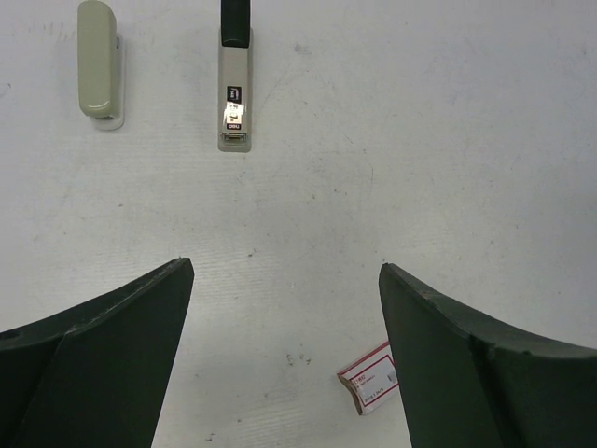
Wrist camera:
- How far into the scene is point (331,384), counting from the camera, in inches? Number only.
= 12.7
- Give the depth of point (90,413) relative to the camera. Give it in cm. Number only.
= 7.9
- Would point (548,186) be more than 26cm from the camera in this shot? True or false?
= true
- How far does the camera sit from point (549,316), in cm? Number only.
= 37.4
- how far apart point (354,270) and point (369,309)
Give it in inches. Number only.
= 1.5
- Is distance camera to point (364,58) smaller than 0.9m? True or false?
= true
